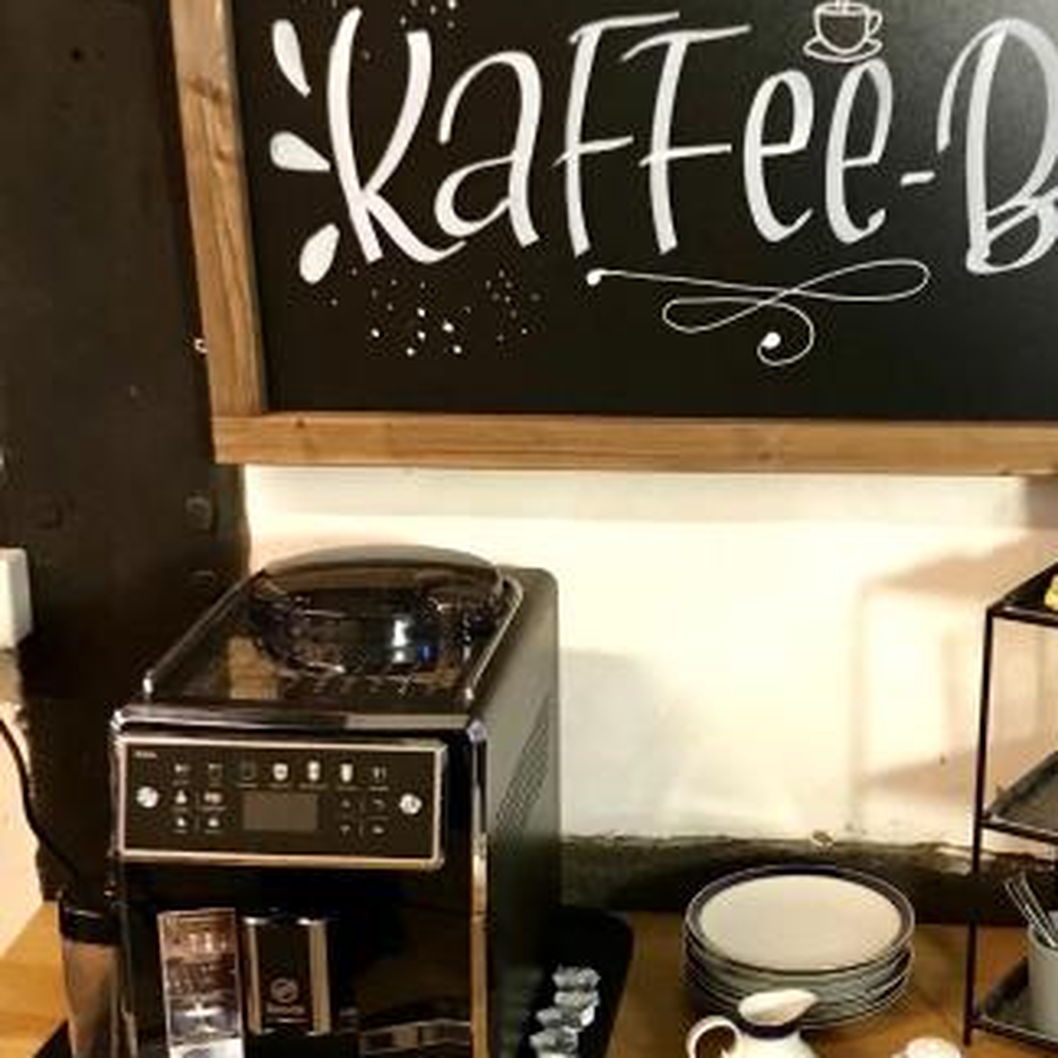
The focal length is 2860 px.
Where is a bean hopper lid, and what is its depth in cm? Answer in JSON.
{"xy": [373, 609], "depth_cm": 196.7}
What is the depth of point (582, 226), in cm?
211.4
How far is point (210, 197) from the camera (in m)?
2.117
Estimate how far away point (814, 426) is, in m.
2.140
